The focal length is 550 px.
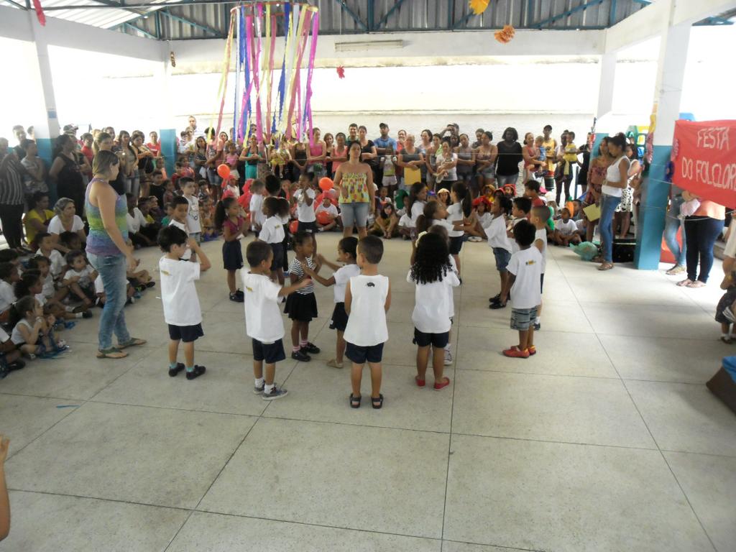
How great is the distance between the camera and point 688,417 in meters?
3.68

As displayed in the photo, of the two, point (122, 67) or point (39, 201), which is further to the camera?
point (122, 67)

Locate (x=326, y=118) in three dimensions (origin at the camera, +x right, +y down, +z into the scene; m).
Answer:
(-1.07, -4.07, 14.30)

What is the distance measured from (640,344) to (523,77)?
10007 mm

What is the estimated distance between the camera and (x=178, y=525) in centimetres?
272

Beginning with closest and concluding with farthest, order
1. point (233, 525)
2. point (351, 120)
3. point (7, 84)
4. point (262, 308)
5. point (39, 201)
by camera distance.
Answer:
point (233, 525) < point (262, 308) < point (39, 201) < point (7, 84) < point (351, 120)

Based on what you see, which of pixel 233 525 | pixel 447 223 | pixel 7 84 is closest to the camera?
pixel 233 525

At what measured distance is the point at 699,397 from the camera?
3938 millimetres

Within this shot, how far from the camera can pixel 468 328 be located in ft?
17.3

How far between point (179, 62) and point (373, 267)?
11.8 m

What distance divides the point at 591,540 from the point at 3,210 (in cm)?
841

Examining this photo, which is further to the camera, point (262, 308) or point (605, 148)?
point (605, 148)

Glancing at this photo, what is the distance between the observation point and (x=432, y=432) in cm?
350

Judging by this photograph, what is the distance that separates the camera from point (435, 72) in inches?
524

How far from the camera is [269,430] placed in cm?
353

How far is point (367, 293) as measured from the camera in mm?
3498

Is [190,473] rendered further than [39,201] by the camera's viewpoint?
No

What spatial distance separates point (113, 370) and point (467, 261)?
490 centimetres

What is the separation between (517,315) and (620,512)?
6.08ft

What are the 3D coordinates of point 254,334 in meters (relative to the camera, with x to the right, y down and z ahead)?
(-0.75, 0.39, 3.67)

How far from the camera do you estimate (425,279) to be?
12.4 ft

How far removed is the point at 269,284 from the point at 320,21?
34.8 feet

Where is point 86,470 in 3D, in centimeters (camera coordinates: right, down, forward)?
(-160, 111, 314)
